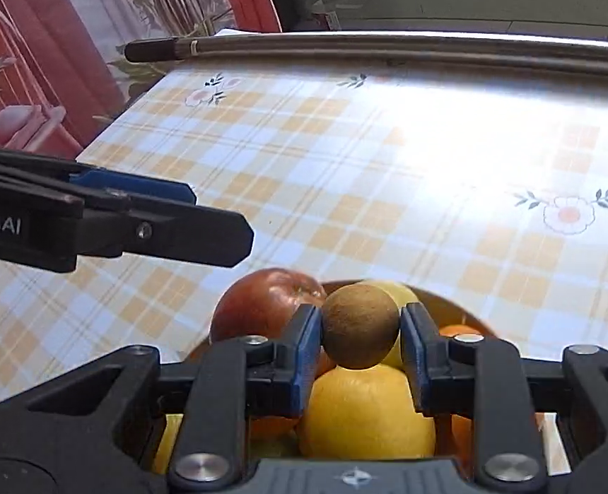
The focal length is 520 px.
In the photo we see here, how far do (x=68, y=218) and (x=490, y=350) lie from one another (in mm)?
105

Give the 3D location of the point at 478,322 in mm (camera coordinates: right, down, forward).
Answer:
(79, 36, 231)

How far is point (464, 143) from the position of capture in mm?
359

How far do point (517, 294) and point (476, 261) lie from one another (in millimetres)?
34

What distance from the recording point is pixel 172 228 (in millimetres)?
160

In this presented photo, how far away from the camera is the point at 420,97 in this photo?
0.415m

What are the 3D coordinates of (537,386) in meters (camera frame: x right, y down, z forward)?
(0.042, 0.026, 0.087)

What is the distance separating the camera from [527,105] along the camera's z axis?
36.0 cm

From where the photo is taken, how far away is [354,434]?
0.192 metres

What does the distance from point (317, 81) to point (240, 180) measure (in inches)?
5.50

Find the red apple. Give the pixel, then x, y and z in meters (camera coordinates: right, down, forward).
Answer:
(265, 302), at (-0.017, 0.025, 0.233)

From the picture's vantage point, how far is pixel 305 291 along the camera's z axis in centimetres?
24.3

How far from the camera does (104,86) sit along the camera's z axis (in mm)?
909

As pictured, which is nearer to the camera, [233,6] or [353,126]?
[353,126]

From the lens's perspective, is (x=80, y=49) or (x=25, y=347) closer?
(x=25, y=347)

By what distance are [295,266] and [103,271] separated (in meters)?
0.175

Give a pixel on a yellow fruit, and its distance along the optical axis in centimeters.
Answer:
(367, 415), 19.4 centimeters

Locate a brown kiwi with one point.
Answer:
[360, 326]

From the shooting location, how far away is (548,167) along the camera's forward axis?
0.313 meters
